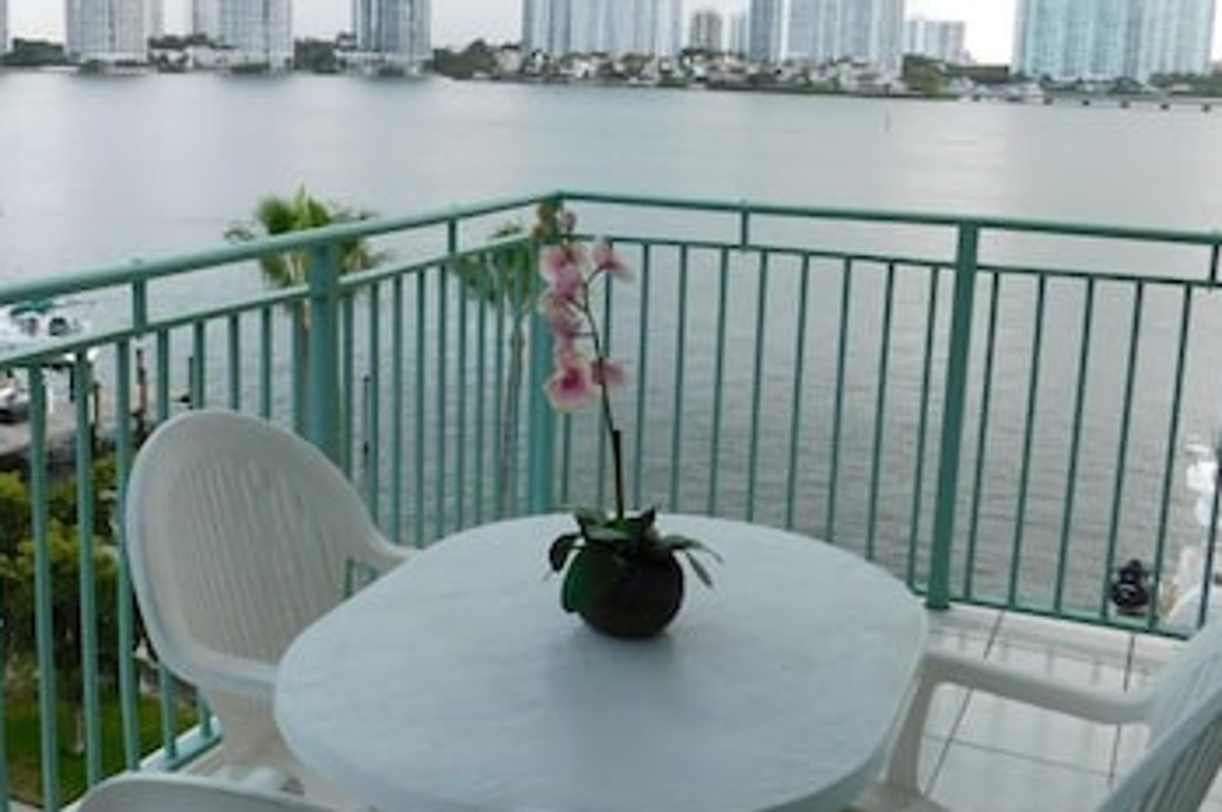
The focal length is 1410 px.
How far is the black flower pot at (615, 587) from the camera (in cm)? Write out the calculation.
Endpoints: (560, 590), (686, 590)
Physical size ≈ 16.3 cm
Size in pixels = 686 - 560 = 126 px
Distance from the camera = focal length × physical size / size in pixels = 1410 × 16.3 / 126 = 182.4 cm
